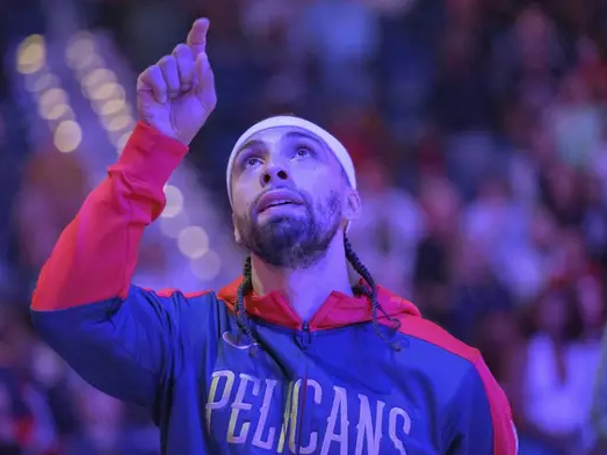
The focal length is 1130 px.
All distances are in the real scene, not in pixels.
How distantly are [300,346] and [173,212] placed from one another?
18.3 ft

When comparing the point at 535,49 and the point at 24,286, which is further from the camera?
the point at 535,49

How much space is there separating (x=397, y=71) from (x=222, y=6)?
1.67 meters

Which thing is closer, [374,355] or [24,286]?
[374,355]

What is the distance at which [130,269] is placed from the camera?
252 centimetres

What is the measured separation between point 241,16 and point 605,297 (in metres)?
4.47

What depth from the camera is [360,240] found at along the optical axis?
7.76 metres

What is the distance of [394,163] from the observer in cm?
847

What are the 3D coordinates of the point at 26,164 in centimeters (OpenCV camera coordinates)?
(-196, -45, 797)

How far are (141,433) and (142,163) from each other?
378cm

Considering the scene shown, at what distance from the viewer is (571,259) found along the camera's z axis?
7003 millimetres

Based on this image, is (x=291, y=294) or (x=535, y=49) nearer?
(x=291, y=294)

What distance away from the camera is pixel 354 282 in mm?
3169

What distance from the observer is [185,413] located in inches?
104

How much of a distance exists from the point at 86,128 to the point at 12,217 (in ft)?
3.94

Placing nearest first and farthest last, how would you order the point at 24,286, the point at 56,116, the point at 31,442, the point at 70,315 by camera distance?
the point at 70,315 < the point at 31,442 < the point at 24,286 < the point at 56,116

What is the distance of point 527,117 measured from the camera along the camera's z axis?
855 cm

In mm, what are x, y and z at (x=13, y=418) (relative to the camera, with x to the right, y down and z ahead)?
(-1592, 1047, 6173)

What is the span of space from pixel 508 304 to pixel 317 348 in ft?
13.9

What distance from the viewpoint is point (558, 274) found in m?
7.03

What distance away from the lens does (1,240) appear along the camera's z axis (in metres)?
7.83

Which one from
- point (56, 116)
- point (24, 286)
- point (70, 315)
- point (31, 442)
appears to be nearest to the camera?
point (70, 315)

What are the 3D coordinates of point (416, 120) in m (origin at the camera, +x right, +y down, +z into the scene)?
(0.90, -0.86, 9.04)
